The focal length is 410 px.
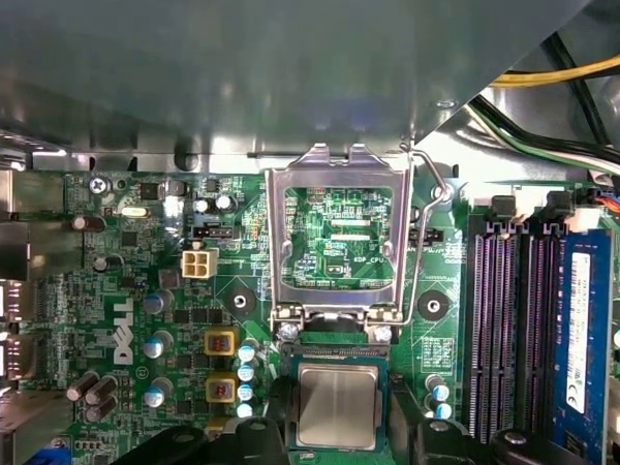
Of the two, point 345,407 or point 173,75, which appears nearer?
point 173,75

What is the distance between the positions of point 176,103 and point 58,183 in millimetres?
92

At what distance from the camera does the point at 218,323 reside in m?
0.161

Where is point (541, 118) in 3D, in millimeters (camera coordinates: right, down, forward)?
(95, -47, 164)

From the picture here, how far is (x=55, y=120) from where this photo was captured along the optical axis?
4.51 inches

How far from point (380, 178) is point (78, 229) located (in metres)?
0.113

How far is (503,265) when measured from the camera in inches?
6.02

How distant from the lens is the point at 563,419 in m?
0.143

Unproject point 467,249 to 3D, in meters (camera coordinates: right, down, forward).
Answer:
(0.061, 0.007, 0.157)

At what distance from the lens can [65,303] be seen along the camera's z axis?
16.2 centimetres

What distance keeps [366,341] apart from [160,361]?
3.22 inches

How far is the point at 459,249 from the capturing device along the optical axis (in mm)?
158

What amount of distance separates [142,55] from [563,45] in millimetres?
167

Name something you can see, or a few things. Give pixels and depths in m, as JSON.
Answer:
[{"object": "blue-labelled memory stick", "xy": [583, 336], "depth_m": 0.134}, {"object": "cpu", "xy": [338, 402], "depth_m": 0.151}, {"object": "green motherboard", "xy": [141, 295], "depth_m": 0.162}]

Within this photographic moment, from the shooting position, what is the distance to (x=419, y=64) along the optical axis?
6.8cm

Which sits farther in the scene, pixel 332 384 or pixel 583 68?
pixel 332 384

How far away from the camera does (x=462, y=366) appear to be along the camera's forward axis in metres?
0.158

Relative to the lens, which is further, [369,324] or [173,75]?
[369,324]
